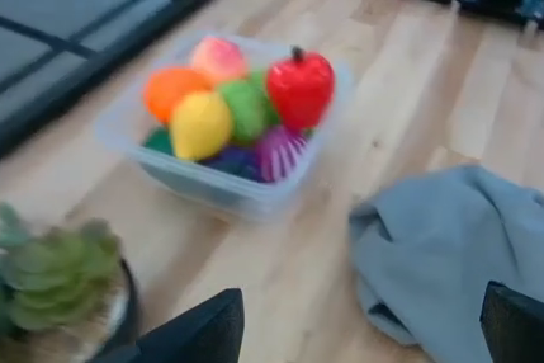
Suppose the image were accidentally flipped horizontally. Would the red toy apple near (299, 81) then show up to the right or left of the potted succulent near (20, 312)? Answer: left
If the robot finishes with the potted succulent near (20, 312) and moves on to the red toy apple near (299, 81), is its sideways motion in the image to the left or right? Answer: right
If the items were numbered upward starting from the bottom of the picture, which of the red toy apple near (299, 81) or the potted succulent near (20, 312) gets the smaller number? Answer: the potted succulent
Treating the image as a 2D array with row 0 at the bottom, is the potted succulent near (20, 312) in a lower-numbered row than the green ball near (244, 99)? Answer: yes
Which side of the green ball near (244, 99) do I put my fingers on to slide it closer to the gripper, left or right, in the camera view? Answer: left
